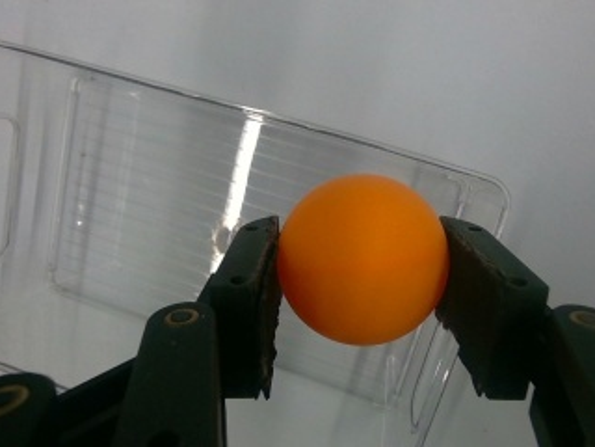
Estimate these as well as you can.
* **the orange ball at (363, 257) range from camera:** 74 mm
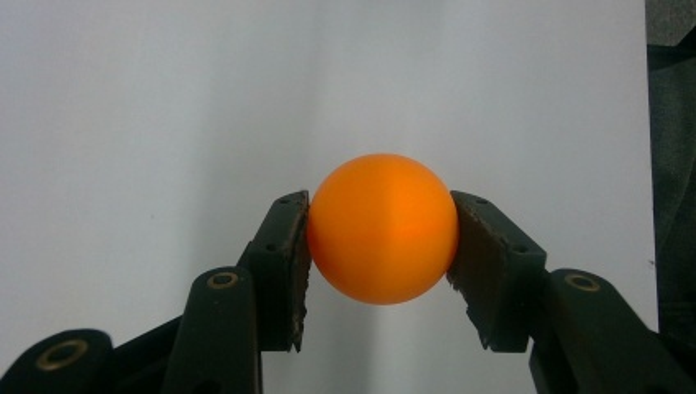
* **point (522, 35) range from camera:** 190 mm
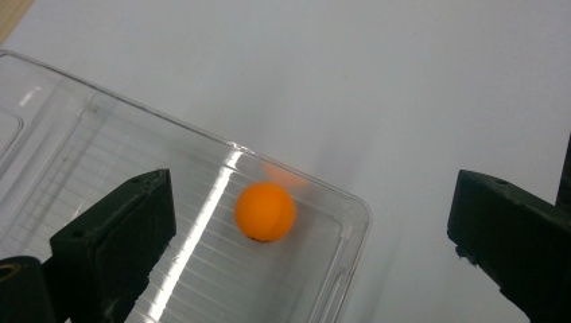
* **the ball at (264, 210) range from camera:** 183 mm
